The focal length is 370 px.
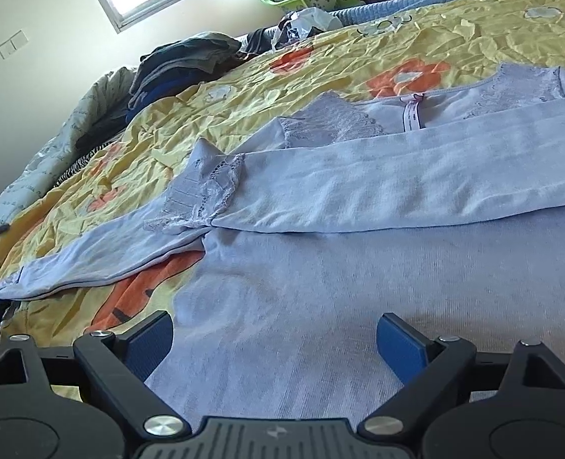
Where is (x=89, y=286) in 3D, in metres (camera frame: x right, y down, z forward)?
(-0.179, 0.053, 0.313)

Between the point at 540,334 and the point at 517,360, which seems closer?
the point at 517,360

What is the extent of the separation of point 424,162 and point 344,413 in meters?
0.161

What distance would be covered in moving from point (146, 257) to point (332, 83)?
0.933 feet

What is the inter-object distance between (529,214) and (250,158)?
221 mm

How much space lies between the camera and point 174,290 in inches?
9.80

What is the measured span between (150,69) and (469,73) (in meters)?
0.751

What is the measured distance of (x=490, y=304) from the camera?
138mm

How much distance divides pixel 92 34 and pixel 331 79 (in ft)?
6.437

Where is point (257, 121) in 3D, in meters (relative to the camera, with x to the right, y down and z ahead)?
(-0.029, -0.126, 0.427)

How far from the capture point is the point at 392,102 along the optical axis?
31.3 centimetres

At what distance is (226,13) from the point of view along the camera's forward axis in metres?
2.114

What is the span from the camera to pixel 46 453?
0.043 m

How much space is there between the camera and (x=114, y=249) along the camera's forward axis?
34.3cm

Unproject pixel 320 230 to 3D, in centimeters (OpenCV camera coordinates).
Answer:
(2.2, 0.1, 22.0)

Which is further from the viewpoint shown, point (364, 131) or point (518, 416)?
point (364, 131)

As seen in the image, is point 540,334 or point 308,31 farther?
point 308,31

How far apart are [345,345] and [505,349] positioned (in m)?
0.069

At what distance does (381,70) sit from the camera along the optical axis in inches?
16.12

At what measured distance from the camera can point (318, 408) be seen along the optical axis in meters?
0.139

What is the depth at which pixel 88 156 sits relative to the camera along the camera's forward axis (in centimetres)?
95.9

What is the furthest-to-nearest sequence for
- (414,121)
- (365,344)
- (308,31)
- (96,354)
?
(308,31) → (414,121) → (365,344) → (96,354)

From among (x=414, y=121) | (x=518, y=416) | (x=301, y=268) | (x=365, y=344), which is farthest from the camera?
(x=414, y=121)
